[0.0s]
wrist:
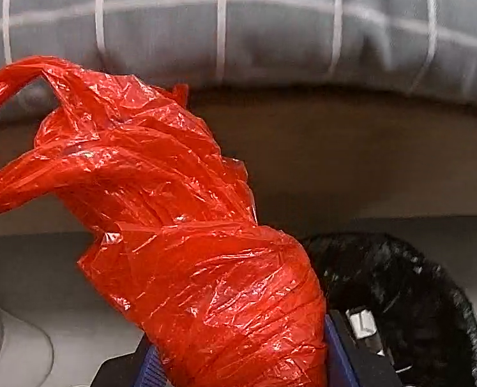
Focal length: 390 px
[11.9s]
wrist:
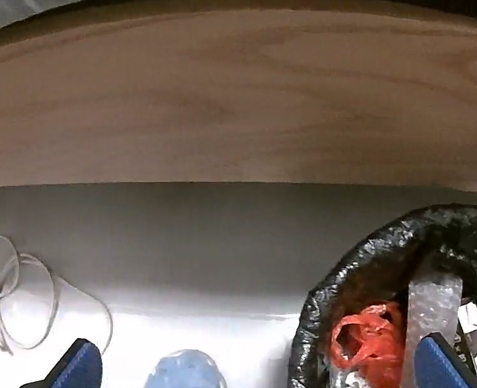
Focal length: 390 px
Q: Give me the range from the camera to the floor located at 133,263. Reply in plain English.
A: From the look of it, the floor located at 133,263 is 21.9 inches from the camera.
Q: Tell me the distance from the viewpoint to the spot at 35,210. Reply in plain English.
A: The spot at 35,210 has a depth from the camera of 24.1 inches.
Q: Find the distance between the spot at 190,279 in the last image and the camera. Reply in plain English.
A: From the look of it, the spot at 190,279 in the last image is 21.2 inches from the camera.
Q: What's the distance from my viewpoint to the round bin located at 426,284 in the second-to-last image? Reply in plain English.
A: The round bin located at 426,284 in the second-to-last image lies at roughly 13.8 inches from the camera.
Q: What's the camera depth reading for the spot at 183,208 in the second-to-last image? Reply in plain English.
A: The spot at 183,208 in the second-to-last image has a depth from the camera of 4.2 inches.
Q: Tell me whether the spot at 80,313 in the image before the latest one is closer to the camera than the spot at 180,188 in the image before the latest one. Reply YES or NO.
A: NO
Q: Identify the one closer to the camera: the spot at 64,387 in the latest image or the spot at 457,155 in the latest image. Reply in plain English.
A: Between the spot at 64,387 in the latest image and the spot at 457,155 in the latest image, the lens is nearest to the spot at 64,387 in the latest image.
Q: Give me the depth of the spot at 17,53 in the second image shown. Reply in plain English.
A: The picture puts the spot at 17,53 in the second image shown at a depth of 7.0 inches.
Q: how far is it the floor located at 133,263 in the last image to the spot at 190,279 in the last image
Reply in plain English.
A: The distance separating the floor located at 133,263 in the last image and the spot at 190,279 in the last image is roughly 3.6 inches.
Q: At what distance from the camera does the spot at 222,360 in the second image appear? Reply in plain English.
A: The camera sees the spot at 222,360 in the second image at a depth of 19.3 inches.
